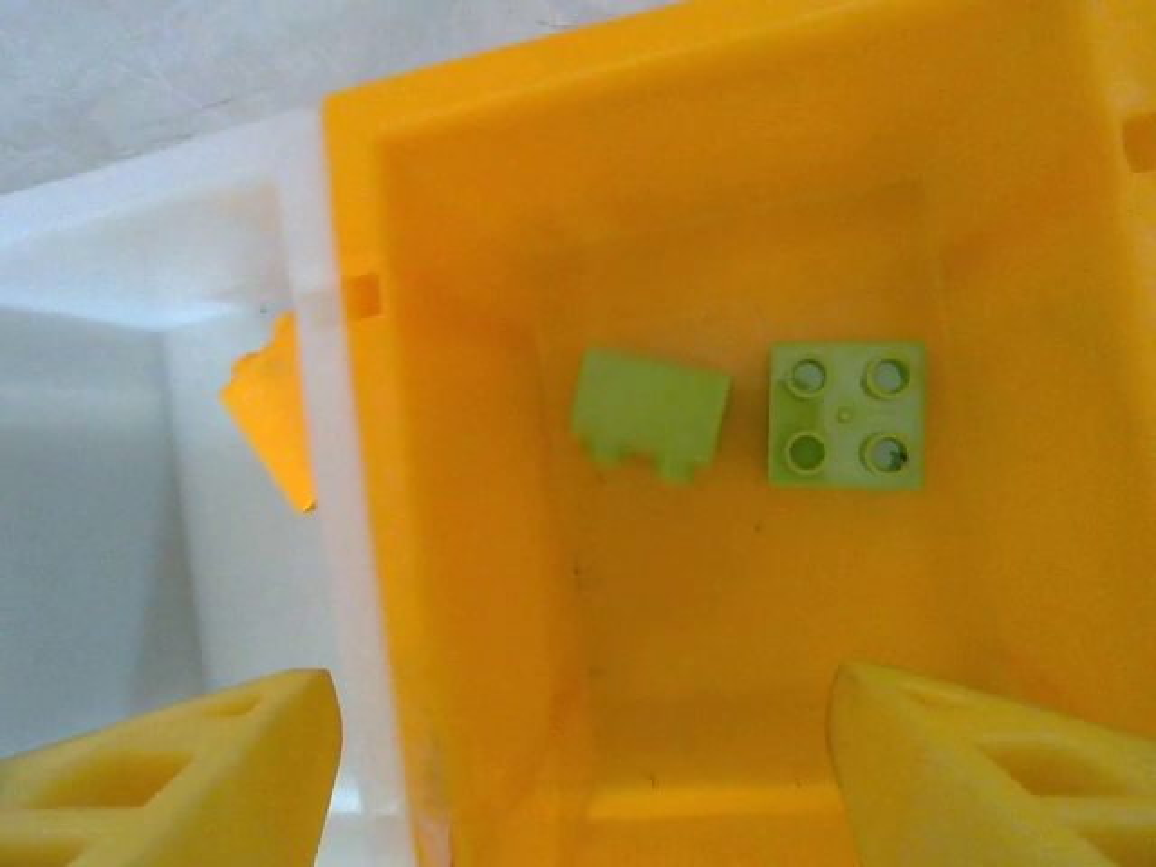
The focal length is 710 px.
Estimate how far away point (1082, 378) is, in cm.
10.4
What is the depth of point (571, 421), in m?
0.160
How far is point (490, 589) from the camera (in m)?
0.138
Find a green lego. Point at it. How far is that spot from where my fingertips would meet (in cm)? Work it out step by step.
Where the fingertips would meet: pixel (580, 703), depth ≈ 9.3 cm
Green lego: pixel (844, 398), depth ≈ 14.9 cm
Ahead = object depth - fingertip depth = 14.9 - 9.3 = 5.6 cm
Right of the fingertips ≈ 5.6 cm
Down from the fingertips ≈ -4.3 cm
Straight-line distance = sqrt(ahead^2 + right^2 + down^2) = sqrt(5.6^2 + 5.6^2 + (-4.3)^2) = 9.0 cm
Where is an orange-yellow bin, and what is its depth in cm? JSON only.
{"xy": [696, 181], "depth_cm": 14.3}
